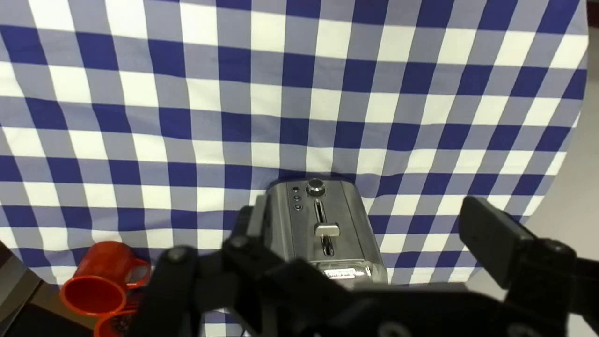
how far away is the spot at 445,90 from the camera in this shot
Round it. Approx. 19 inches
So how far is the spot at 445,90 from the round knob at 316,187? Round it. Approx. 9 inches
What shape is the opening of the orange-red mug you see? Round
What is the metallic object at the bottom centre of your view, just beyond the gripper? A toaster
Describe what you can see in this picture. A silver toaster sits on a blue and white checkered cloth, with orange-red mugs at the lower left and parts of a black gripper along the bottom edge.
